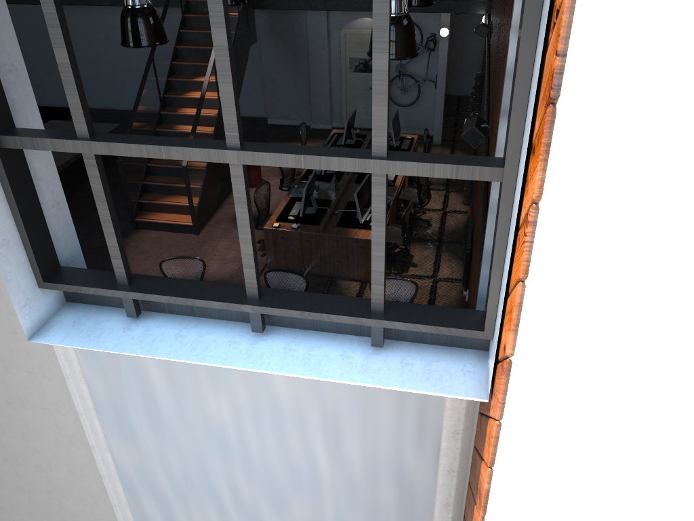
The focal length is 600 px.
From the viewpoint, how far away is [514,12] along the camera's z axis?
2.36m

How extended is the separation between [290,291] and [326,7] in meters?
10.0

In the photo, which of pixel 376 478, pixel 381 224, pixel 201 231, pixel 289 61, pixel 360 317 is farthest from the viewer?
pixel 289 61

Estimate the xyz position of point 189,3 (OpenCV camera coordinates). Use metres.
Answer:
(-3.02, -4.92, 11.53)

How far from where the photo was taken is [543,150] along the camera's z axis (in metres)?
1.79

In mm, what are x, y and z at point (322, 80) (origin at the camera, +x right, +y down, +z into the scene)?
(-566, -4117, 13753)

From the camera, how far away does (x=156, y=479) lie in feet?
15.1

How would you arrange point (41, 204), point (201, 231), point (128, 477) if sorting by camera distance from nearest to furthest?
point (41, 204), point (128, 477), point (201, 231)

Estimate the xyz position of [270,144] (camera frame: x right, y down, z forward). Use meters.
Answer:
(-0.33, -0.50, 2.57)

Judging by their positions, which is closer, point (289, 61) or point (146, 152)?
point (146, 152)

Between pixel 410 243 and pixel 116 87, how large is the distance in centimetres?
1029

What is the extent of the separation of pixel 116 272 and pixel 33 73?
603 inches

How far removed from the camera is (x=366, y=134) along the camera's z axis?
1200cm

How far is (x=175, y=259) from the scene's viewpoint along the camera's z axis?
303 inches

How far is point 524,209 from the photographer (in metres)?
2.09

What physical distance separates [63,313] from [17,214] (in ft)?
2.13

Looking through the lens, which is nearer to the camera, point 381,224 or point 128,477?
point 381,224

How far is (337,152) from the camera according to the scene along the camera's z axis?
248 centimetres

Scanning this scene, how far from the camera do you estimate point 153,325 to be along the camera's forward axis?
3197mm

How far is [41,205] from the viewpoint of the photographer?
3.05 m

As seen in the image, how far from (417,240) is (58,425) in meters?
6.61

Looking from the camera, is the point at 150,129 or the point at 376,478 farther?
the point at 150,129

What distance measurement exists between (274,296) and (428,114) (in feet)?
37.6
